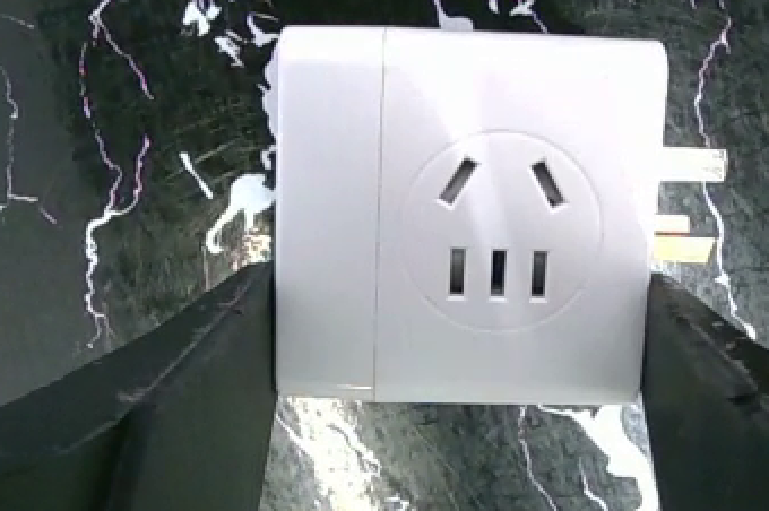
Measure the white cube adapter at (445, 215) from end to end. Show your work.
Real span ~ 5.8 cm
Opposite edges: (277, 213), (655, 218)
Span in pixels = sqrt((655 - 277)**2 + (218 - 213)**2) = 378 px
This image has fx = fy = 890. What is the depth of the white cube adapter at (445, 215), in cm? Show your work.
Depth = focal length * real span / span in pixels = 890 * 5.8 / 378 = 13.7 cm
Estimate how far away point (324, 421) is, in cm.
20.1
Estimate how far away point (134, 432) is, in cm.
8.0
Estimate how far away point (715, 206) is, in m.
0.198
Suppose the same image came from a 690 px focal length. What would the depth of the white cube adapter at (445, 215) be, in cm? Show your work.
Depth = focal length * real span / span in pixels = 690 * 5.8 / 378 = 10.6 cm
